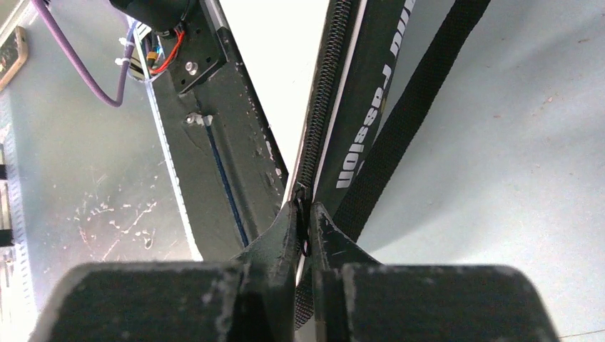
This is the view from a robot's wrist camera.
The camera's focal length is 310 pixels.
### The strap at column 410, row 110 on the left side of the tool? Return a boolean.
False

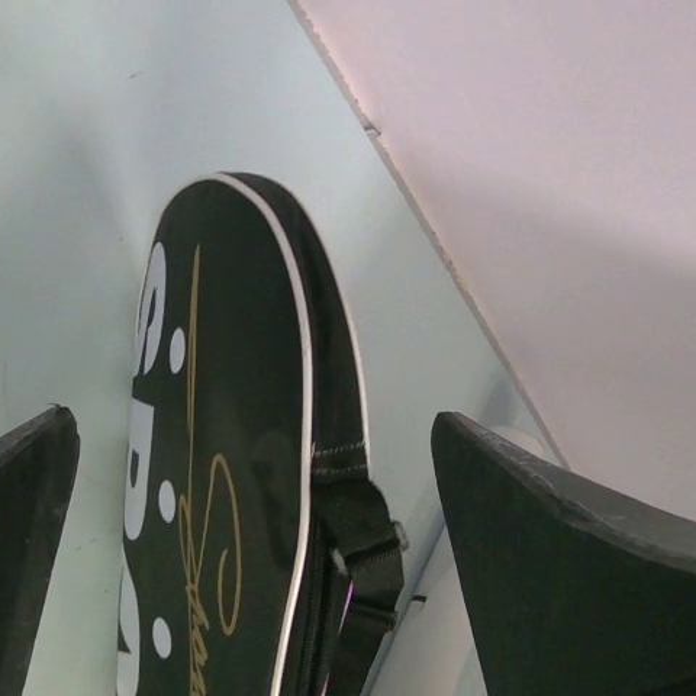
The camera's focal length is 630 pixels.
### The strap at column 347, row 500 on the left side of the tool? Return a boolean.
False

